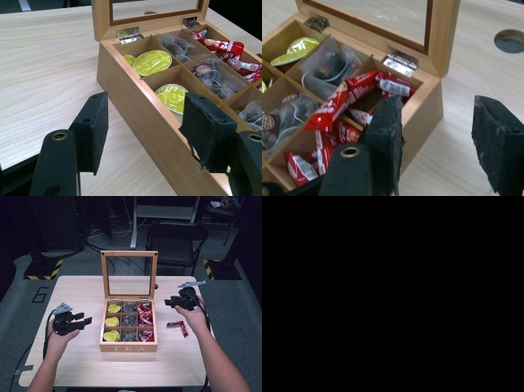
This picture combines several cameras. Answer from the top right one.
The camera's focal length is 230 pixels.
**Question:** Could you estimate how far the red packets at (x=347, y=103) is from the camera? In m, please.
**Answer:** Approximately 0.217 metres.

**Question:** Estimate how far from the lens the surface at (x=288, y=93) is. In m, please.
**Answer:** Approximately 0.269 metres.

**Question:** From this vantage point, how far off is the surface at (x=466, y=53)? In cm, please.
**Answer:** Approximately 32.1 centimetres.

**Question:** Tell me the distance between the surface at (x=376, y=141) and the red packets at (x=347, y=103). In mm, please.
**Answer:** Approximately 150 millimetres.

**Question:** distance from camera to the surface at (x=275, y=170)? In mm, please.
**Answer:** Approximately 204 millimetres.

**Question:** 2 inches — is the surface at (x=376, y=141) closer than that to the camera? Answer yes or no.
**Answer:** No.

